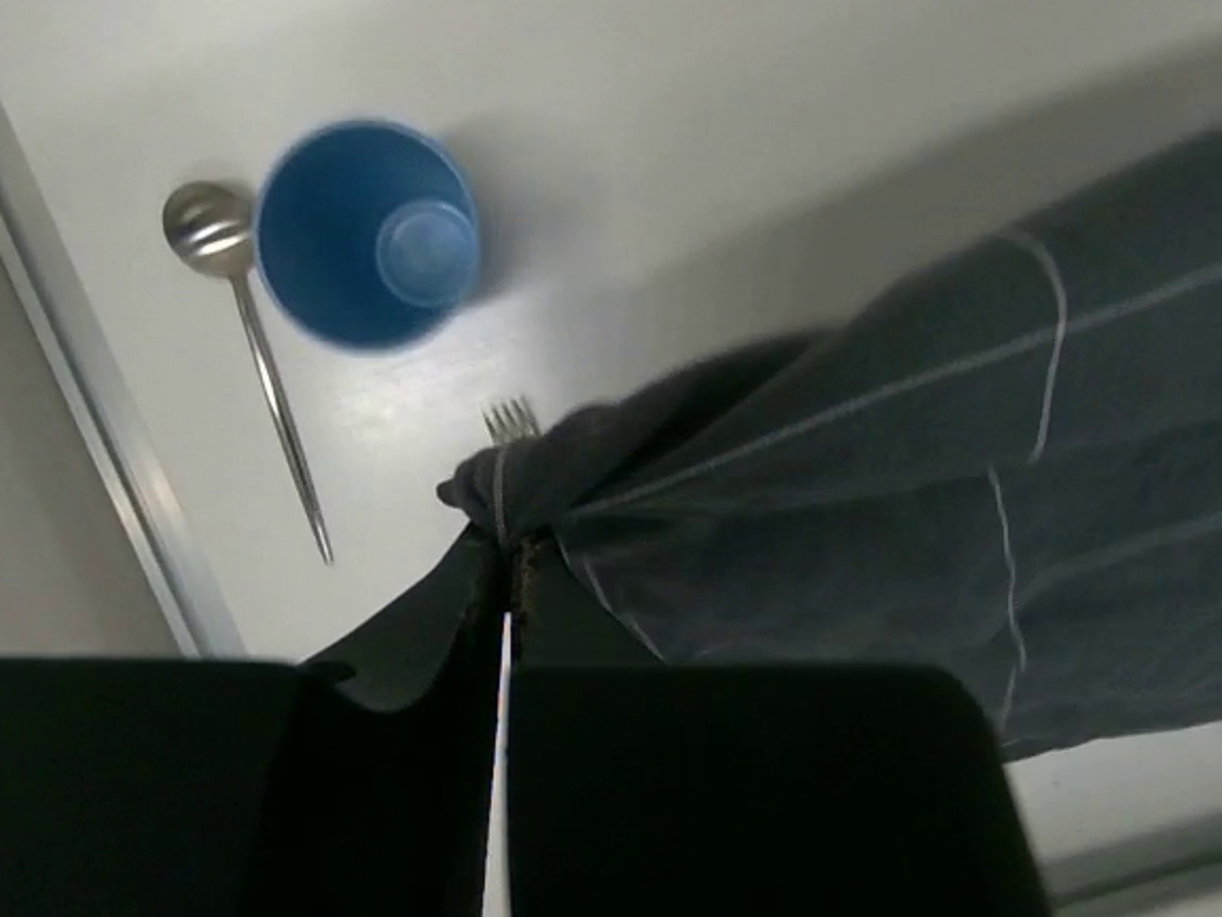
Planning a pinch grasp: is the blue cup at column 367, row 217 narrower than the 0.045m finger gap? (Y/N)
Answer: N
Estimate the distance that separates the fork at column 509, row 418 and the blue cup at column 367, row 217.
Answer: 0.128m
